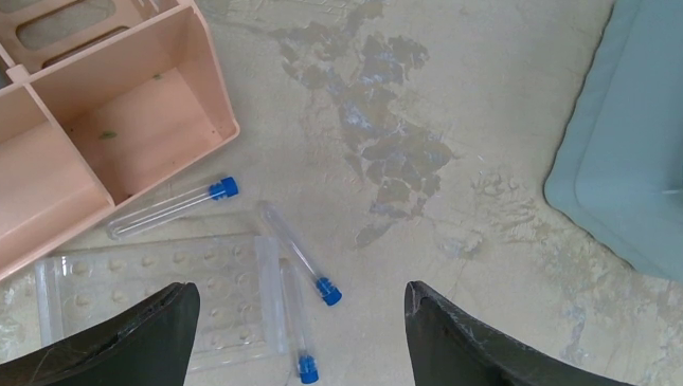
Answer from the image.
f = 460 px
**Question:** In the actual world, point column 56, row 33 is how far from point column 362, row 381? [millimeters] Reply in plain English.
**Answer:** The segment joining point column 56, row 33 and point column 362, row 381 has a length of 309 millimetres.

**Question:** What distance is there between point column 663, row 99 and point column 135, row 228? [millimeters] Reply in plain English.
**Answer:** As the crow flies, point column 663, row 99 to point column 135, row 228 is 381 millimetres.

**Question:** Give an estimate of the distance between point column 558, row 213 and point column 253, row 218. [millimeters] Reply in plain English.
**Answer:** The actual distance between point column 558, row 213 and point column 253, row 218 is close to 290 millimetres.

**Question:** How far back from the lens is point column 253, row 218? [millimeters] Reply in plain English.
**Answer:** The camera is separated from point column 253, row 218 by 311 millimetres.

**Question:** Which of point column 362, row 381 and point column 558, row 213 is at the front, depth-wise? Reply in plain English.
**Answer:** Comparing point column 362, row 381 with point column 558, row 213, the nearer to the camera is point column 362, row 381.

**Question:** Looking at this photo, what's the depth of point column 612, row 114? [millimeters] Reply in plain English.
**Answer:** Relative to the camera, point column 612, row 114 sits at a depth of 388 millimetres.

